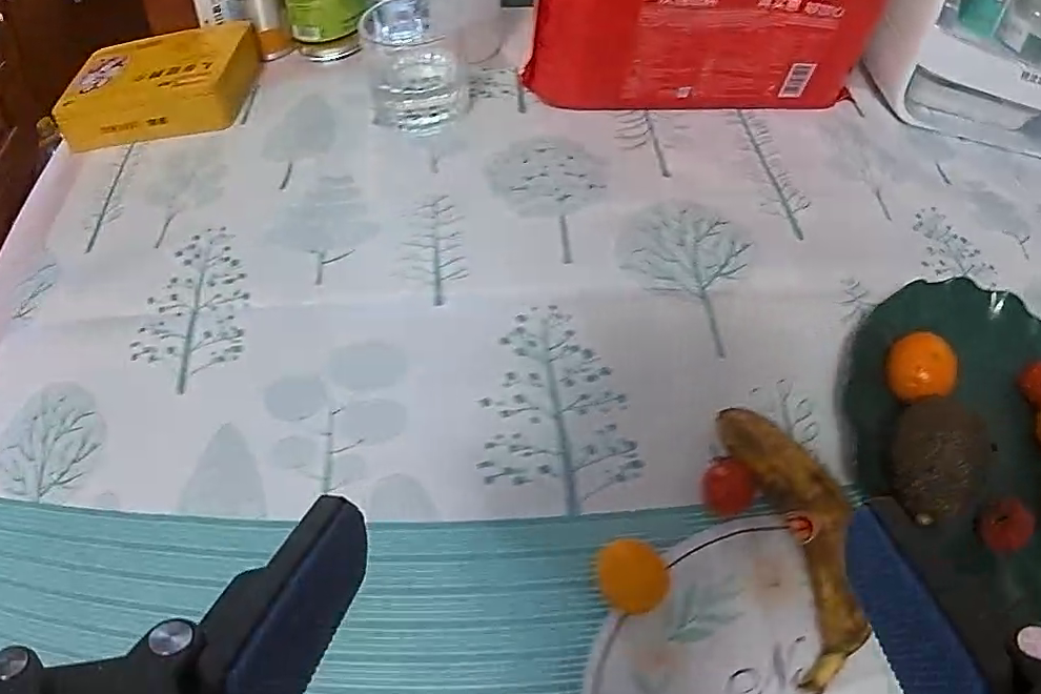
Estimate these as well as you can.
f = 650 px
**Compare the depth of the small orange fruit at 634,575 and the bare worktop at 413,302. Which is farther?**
The bare worktop

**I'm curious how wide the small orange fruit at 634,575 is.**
About 0.033 m

